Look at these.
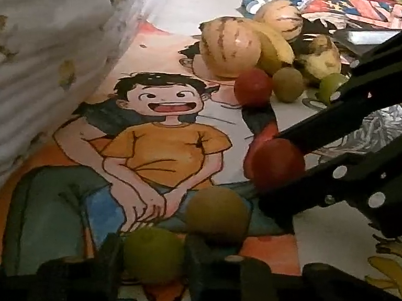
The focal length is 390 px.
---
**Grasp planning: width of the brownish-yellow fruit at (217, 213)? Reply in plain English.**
Around 0.028 m across.

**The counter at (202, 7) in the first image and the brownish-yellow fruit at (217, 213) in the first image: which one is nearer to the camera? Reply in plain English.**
Going with the brownish-yellow fruit.

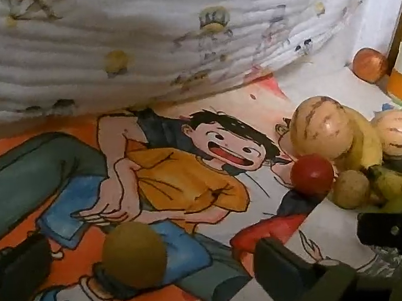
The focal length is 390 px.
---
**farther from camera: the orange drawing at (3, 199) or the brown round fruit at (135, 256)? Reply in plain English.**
Looks like the orange drawing.

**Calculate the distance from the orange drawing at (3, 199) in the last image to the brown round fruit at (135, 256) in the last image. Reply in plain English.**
Best guess: 0.075 m.

